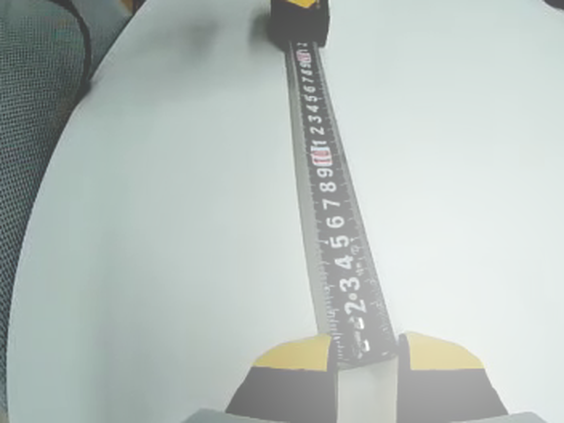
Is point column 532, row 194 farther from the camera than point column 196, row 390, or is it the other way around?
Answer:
point column 532, row 194
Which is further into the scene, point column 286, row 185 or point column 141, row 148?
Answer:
point column 141, row 148
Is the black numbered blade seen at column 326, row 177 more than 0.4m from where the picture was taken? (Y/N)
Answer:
N
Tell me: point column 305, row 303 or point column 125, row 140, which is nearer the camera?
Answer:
point column 305, row 303
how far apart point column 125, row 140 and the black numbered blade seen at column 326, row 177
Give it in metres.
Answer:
0.141m
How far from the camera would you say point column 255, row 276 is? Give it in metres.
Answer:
0.153m
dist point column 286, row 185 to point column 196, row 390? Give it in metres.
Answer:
0.110m
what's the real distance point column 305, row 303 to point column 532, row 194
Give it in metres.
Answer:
0.137m
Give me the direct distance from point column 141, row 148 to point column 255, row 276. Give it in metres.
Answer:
0.115m
